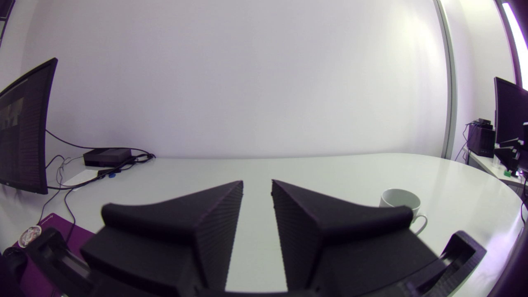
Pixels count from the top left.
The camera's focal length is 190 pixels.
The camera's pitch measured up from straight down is 75°.
